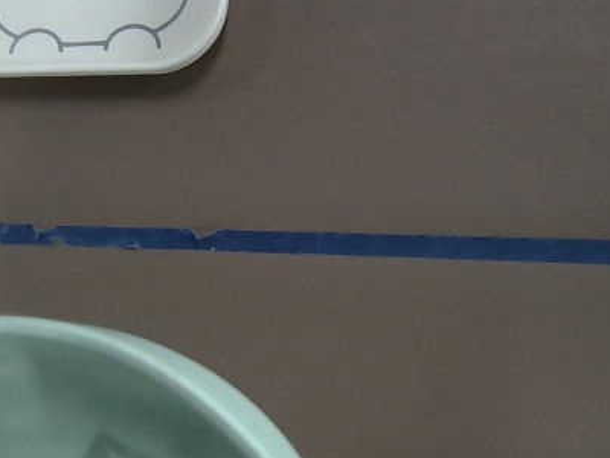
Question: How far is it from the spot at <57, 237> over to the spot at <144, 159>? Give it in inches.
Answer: approximately 2.2in

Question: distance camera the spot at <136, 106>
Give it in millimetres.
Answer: approximately 330mm

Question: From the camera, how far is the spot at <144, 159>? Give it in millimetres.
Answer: approximately 328mm

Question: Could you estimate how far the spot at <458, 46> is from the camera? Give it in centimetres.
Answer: approximately 30.3cm

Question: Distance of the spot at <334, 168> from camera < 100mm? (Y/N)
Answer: N

